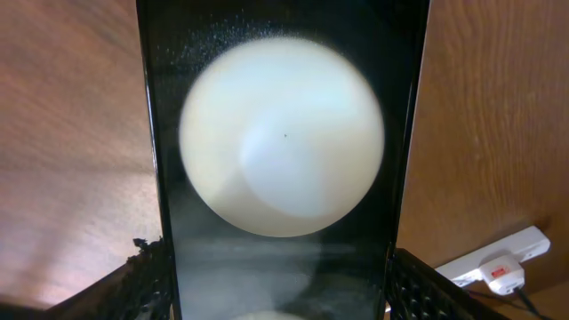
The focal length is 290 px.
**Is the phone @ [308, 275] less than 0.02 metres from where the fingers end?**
yes

